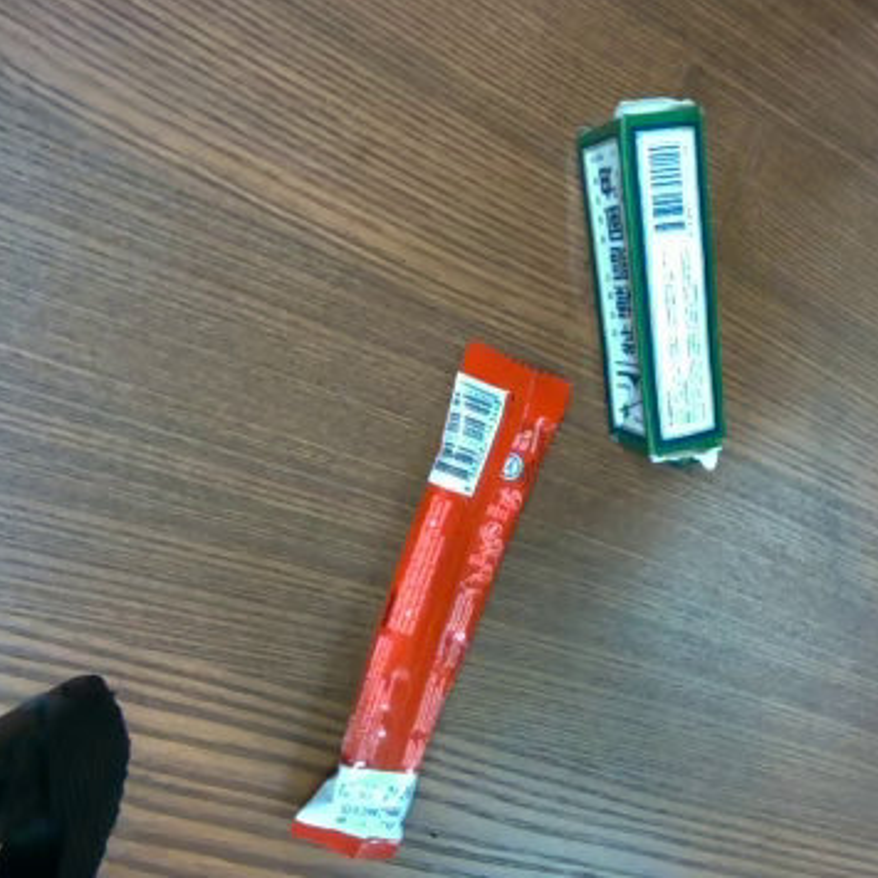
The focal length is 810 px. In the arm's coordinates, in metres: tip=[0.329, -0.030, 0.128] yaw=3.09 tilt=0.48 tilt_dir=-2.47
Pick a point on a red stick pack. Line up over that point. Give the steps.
Red stick pack: at (510, 396)
Going straight down, the gripper lands at: (340, 483)
Offset right in the picture ≈ 0.050 m
Offset up in the picture ≈ 0.024 m
Picture right, in the arm's axes = (cos(yaw), sin(yaw)) = (cos(3.09), sin(3.09)) = (-0.999, 0.052)
Picture up, in the arm's axes = (-sin(yaw), cos(yaw)) = (-0.052, -0.999)
Move = offset right × picture right + offset up × picture up = 0.050 × (-0.999, 0.052) + 0.024 × (-0.052, -0.999) = (-0.051, -0.021) m
Goal = tip + move = (0.329, -0.030) + (-0.051, -0.021) = (0.278, -0.051) m
Length of the move = √((-0.051)² + (-0.021)²) = 0.055 m
Lined up to begin with (within 0.02 m)? 0.055 ≥ 0.02, so no
